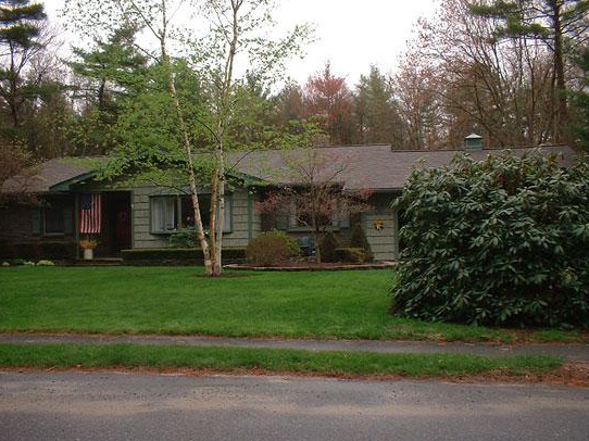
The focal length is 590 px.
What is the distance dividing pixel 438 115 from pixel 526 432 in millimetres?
39218

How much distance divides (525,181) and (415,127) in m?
34.0

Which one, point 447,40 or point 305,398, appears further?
point 447,40

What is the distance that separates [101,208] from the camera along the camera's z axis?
24.9m

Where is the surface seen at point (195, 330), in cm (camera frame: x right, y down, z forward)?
(-152, 169, 899)

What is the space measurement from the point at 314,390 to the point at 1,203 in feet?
70.1

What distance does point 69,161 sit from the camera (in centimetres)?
1735

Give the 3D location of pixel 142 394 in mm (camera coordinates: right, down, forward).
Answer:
(-1499, 1723, 5809)

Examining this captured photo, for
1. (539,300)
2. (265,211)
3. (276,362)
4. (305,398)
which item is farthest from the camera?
(265,211)

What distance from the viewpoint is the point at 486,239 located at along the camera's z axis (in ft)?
30.3

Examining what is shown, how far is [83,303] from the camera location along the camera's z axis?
1185cm

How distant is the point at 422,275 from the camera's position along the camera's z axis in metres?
9.99

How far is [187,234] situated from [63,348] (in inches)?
597

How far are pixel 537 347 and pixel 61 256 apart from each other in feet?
67.0

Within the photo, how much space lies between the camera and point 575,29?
29.7 meters

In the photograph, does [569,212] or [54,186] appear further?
[54,186]

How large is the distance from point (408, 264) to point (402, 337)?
6.59 ft

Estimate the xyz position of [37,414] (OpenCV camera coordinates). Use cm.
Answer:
(-230, 173, 525)

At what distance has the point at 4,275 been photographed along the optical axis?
17.9 metres

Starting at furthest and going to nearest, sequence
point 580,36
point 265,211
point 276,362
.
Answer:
1. point 580,36
2. point 265,211
3. point 276,362

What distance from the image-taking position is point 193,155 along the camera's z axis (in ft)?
58.5

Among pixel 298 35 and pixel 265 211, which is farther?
pixel 265 211

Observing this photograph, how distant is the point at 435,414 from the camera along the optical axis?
514 centimetres
